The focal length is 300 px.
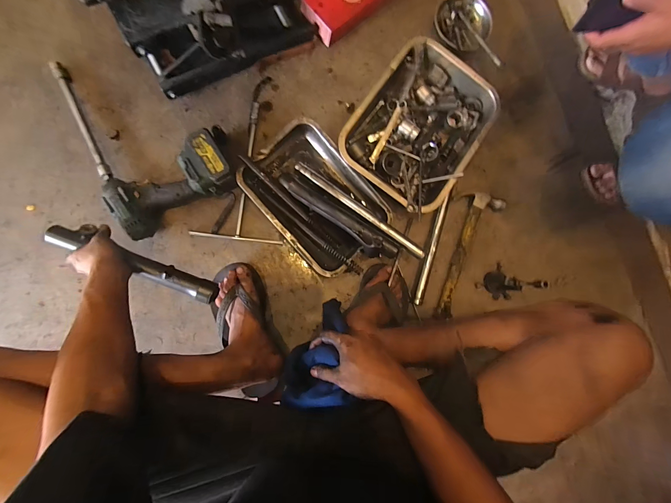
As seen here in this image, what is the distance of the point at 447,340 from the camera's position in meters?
0.48

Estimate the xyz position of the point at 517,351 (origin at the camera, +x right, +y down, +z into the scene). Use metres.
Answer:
(0.242, 0.134, 0.402)

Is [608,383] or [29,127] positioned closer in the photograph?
[608,383]

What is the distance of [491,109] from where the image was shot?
0.73 metres

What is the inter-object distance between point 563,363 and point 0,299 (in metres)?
0.97

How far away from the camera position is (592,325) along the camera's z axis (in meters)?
0.36

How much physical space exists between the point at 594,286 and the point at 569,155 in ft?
1.18

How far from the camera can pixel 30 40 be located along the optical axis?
0.65m

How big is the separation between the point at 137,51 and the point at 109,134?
21.7 cm

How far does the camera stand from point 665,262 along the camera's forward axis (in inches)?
33.94

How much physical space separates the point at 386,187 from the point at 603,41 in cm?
41.5

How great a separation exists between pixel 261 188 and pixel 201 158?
13.1 centimetres

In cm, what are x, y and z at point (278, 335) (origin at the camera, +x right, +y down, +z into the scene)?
(-12.4, 18.5, 66.1)

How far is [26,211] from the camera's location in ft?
2.02

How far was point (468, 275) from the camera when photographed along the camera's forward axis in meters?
0.73

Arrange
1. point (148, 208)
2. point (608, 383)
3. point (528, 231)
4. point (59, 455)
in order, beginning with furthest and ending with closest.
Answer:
point (528, 231)
point (148, 208)
point (608, 383)
point (59, 455)

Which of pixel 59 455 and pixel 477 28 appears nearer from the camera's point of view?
pixel 59 455

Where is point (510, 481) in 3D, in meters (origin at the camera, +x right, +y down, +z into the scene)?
(0.448, 0.590, 0.771)

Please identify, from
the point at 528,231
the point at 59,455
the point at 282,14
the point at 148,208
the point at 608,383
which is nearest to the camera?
the point at 59,455

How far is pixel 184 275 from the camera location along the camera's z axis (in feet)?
1.86

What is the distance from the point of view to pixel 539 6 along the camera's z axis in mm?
861

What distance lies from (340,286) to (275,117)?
425 millimetres

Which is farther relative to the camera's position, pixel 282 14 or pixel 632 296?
pixel 632 296
